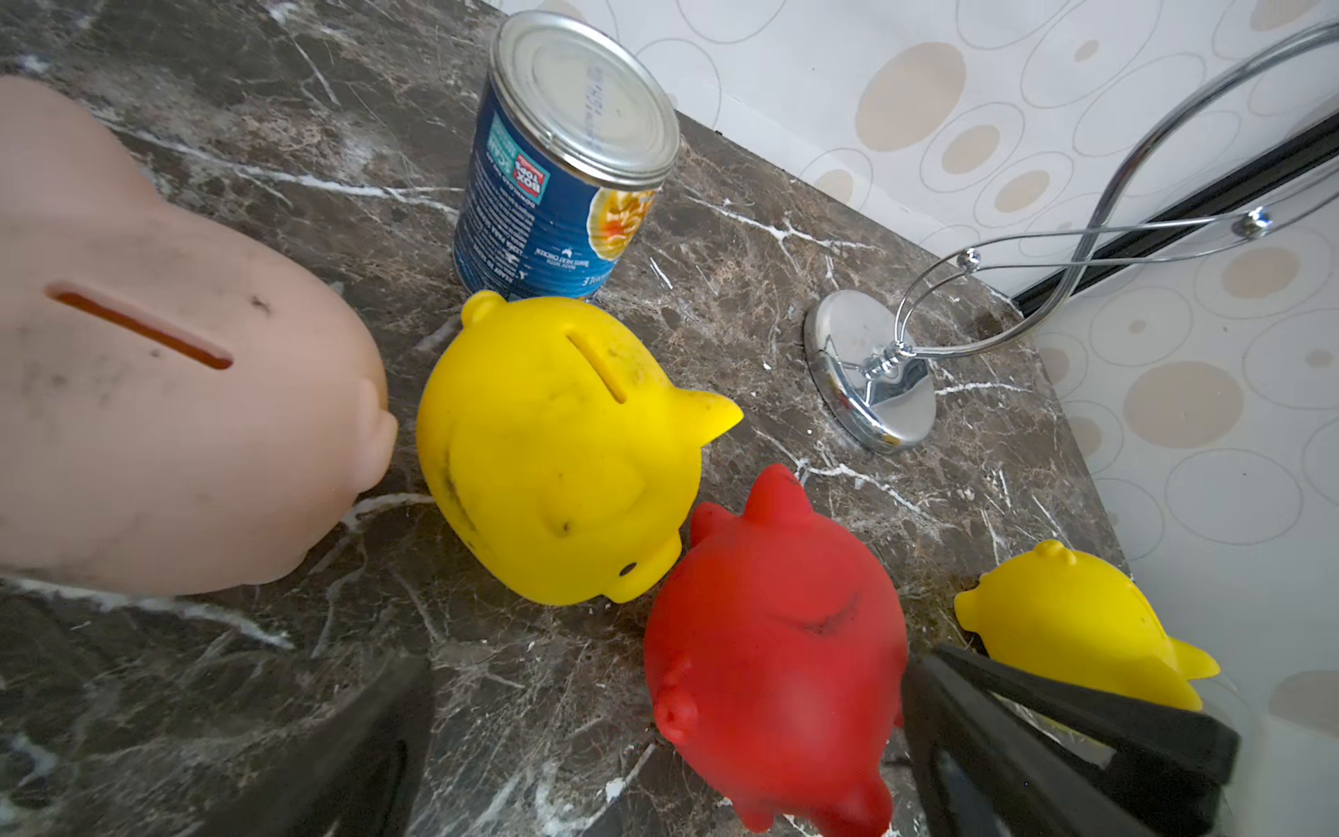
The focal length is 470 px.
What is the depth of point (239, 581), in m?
0.14
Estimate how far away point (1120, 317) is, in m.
0.67
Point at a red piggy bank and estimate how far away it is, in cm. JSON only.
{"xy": [774, 629], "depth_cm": 16.7}
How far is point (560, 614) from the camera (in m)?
0.22
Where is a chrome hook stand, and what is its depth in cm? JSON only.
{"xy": [867, 364], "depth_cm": 39.4}
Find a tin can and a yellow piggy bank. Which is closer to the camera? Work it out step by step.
Tin can: at (574, 155), depth ≈ 18.0 cm
Yellow piggy bank: at (565, 437), depth ≈ 14.6 cm
Comparison: 14.6 < 18.0
Answer: yellow piggy bank
